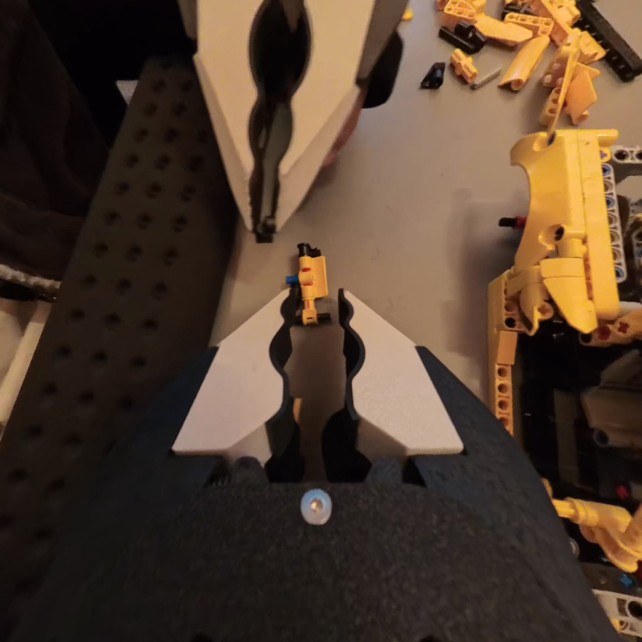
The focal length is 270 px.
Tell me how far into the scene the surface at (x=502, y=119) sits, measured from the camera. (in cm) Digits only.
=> 17.9
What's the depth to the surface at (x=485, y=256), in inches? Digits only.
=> 6.3
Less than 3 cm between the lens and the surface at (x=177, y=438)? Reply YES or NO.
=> NO
